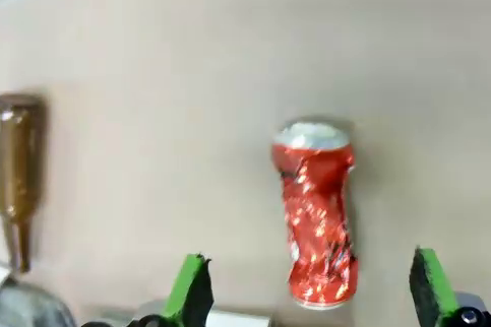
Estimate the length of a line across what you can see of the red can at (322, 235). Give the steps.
Physical size ≈ 12.9 cm
Edge pixels: (308, 121), (332, 306)
Size in pixels = √((332 - 308)² + (306 - 121)²) = 187 px
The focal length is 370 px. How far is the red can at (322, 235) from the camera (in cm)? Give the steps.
Depth = focal length · physical size / size in pixels = 370 · 12.9 / 187 = 25.5 cm
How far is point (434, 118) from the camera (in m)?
0.25
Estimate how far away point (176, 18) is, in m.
0.26
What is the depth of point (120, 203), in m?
0.30
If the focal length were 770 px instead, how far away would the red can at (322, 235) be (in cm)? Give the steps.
Depth = focal length · physical size / size in pixels = 770 · 12.9 / 187 = 53.1 cm
